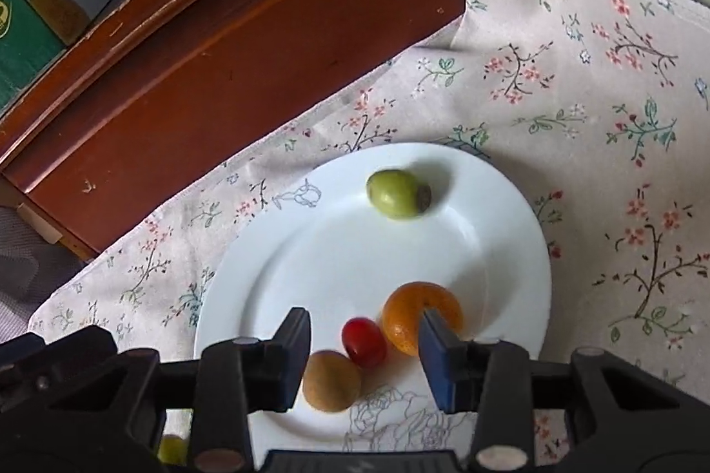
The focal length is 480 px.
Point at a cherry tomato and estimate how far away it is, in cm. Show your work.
Pixel: (364, 345)
Opposite edges: (346, 351), (382, 333)
Size in pixels = √((382 - 346)² + (351 - 333)²) = 40 px
Physical size ≈ 1.8 cm
Distance = focal length × physical size / size in pixels = 480 × 1.8 / 40 = 21.6 cm
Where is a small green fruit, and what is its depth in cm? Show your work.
Pixel: (396, 194)
Opposite edges: (367, 193), (431, 193)
Size in pixels = 431 - 367 = 64 px
Physical size ≈ 3.5 cm
Distance = focal length × physical size / size in pixels = 480 × 3.5 / 64 = 26.2 cm
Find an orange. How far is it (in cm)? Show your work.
Pixel: (400, 316)
Opposite edges: (383, 332), (455, 297)
Size in pixels = √((455 - 383)² + (332 - 297)²) = 80 px
Physical size ≈ 3.5 cm
Distance = focal length × physical size / size in pixels = 480 × 3.5 / 80 = 21.0 cm
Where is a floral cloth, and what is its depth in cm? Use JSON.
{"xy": [701, 182], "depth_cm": 19.0}
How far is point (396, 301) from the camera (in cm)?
20.7
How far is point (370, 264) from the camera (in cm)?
26.1
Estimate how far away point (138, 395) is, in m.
0.071
